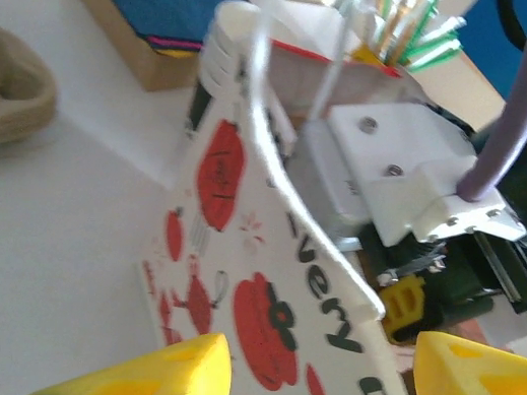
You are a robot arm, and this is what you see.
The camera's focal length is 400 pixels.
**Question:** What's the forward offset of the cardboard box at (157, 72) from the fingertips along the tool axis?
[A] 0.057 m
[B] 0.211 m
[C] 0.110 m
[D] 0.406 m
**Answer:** D

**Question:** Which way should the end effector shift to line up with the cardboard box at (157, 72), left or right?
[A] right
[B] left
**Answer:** B

